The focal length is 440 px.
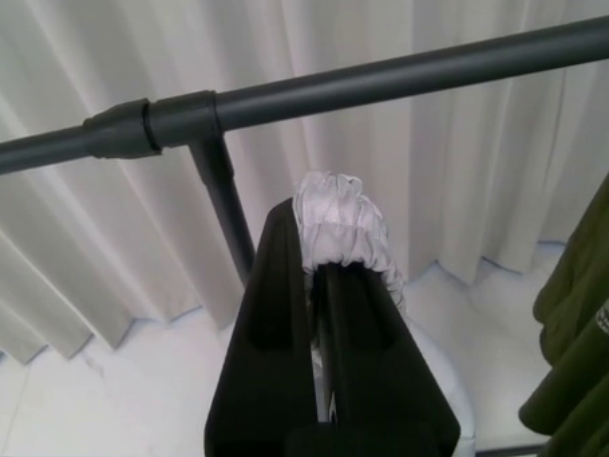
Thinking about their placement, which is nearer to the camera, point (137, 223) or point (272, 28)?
point (272, 28)

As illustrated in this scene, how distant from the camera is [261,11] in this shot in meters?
0.803

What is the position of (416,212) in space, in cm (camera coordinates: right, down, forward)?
(30.2, -4.3, 120.9)

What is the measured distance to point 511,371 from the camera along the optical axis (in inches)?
48.50

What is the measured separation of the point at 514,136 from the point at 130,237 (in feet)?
3.286

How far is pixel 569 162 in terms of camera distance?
122.3 cm

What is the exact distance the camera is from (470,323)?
1.339m

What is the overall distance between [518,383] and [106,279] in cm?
120.8

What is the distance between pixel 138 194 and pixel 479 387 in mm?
1034

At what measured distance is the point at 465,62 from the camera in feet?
0.895

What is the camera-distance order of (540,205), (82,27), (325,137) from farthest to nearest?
(540,205) > (325,137) > (82,27)

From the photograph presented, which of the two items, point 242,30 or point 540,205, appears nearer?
point 242,30

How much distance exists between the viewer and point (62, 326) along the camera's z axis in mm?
1313

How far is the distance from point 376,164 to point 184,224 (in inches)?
20.75

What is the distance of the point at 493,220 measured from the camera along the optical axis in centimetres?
127.6

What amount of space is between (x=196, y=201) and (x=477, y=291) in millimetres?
915

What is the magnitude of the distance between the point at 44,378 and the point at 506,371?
142.0cm

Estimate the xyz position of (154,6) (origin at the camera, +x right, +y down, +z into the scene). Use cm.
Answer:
(-27.0, -40.0, 74.7)

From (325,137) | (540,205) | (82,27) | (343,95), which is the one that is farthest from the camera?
(540,205)

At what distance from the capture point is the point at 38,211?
1.023 m

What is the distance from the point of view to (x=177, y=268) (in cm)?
127.5

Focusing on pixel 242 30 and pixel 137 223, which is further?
pixel 137 223

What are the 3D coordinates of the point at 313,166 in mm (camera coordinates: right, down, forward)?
(19, -146, 1037)
